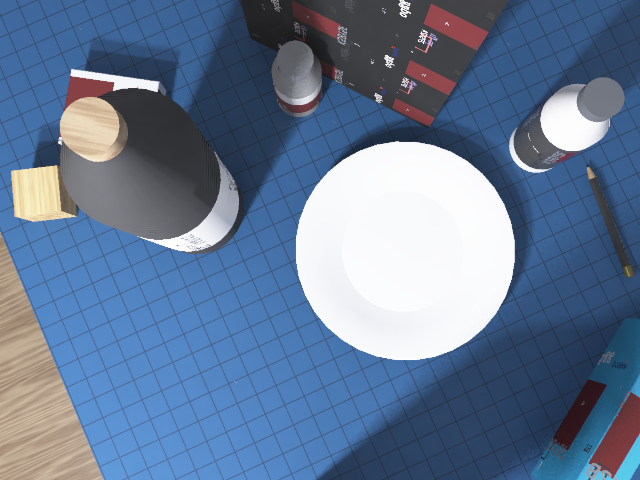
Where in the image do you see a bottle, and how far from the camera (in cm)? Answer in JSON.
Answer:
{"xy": [148, 171], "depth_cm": 39.5}

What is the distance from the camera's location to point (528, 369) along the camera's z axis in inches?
25.60

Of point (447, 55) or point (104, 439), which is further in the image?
point (104, 439)

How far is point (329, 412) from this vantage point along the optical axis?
2.123 feet

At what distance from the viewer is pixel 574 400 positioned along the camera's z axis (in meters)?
0.648

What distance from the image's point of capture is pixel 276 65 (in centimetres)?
59.1

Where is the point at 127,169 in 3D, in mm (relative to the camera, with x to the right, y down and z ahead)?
(-105, -39, 384)

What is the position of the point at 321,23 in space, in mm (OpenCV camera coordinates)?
(1, -170, 550)

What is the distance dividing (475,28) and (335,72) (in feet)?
0.756

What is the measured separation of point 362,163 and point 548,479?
32.0cm

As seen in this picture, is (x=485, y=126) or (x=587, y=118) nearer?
(x=587, y=118)

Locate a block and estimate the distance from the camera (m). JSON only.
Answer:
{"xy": [41, 194], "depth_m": 0.623}

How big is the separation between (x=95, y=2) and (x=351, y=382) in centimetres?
43.9

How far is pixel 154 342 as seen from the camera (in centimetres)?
65.2

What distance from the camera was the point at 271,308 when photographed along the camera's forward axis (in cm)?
65.5

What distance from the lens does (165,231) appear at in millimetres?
465

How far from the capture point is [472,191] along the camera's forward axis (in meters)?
0.648

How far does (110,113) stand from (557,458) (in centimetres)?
47.6

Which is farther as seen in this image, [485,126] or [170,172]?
[485,126]
